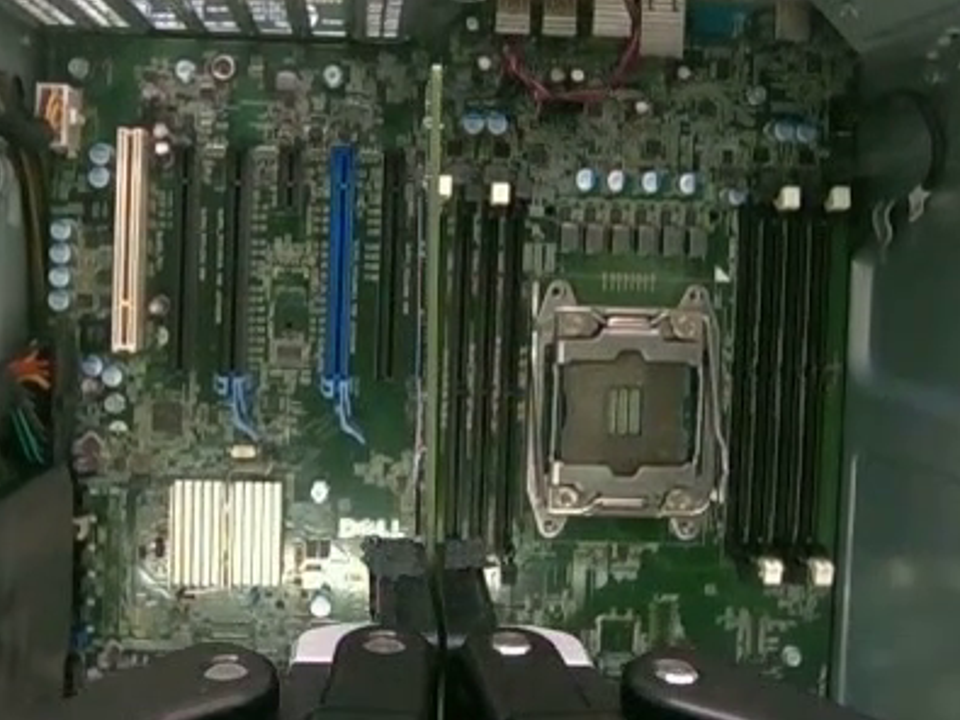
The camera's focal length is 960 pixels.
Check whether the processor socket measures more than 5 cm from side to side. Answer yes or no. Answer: Yes.
